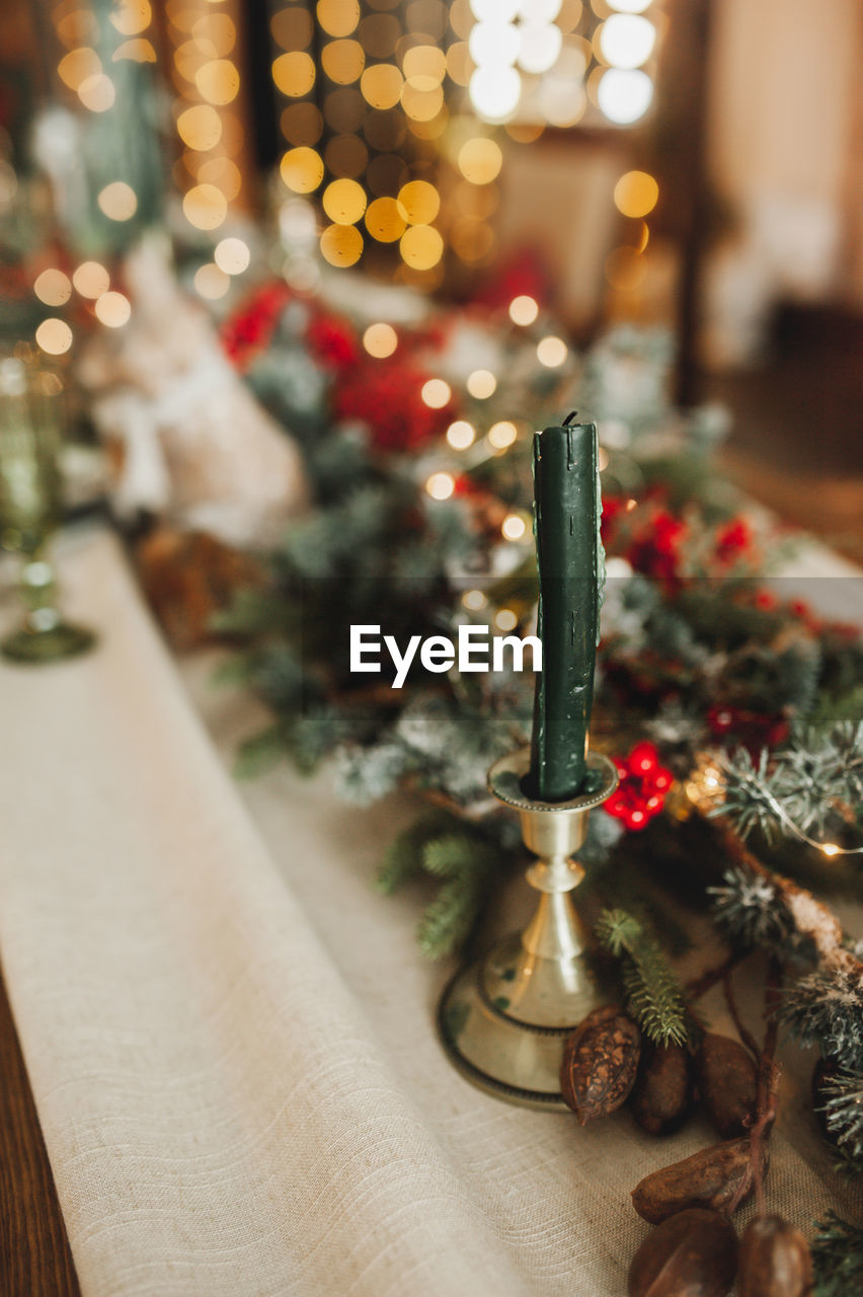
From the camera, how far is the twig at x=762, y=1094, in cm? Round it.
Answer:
It's about 36 cm away.
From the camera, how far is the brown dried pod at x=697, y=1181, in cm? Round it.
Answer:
It's about 34 cm away.
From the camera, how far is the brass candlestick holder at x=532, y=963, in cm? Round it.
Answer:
It's about 40 cm away.
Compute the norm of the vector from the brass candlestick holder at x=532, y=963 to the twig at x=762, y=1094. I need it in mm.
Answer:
approx 77 mm
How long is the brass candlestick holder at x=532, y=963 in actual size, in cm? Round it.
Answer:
I make the brass candlestick holder at x=532, y=963 about 11 cm.
